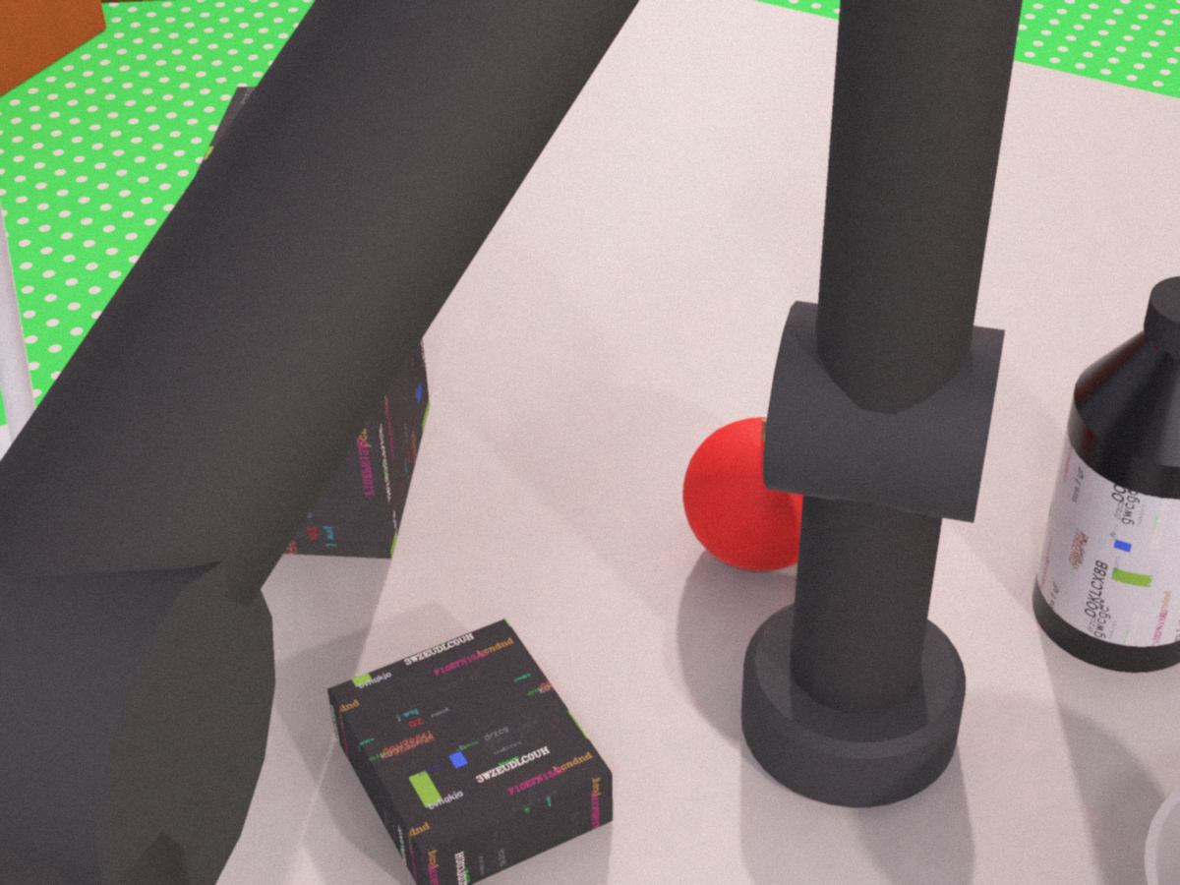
Question: Not the pixel distance, the real one: how far is the box at pixel <470, 757> from pixel <563, 823>? (Unit: centimetres) Digits only.
Answer: 4.0

Question: So how far away from us is pixel <1047, 758> in this picture? (Unit: centimetres) Digits only.
Answer: 64.3

Question: What is the distance between the camera and the box at pixel <470, 757>? (Unit: centimetres) Digits only.
Answer: 61.3

Question: Tell me if pixel <35, 195> is farther away than pixel <560, 705>.
Answer: yes

Question: Guess how far pixel <402, 766> is from the lens. (Unit: centimetres) Digits only.
Answer: 61.1

Question: What depth would a depth sensor at the camera report for pixel <563, 823>? (Unit: centimetres) Digits only.
Answer: 61.1

